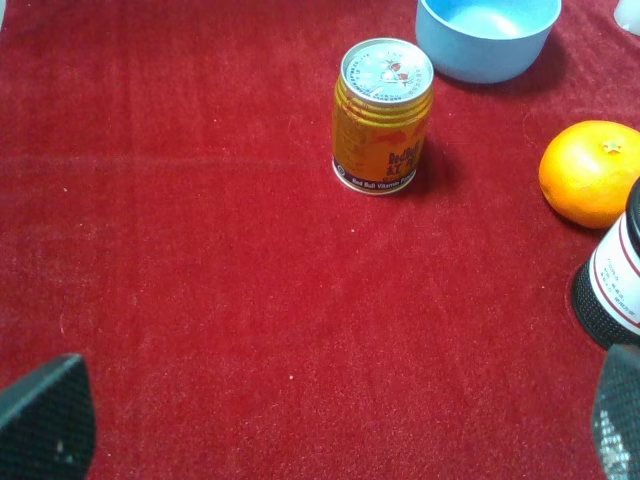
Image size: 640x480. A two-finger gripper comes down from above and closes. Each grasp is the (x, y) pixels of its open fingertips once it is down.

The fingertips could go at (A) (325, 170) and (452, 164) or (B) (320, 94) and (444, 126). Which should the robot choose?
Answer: B

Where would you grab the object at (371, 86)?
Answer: [[319, 100], [446, 117]]

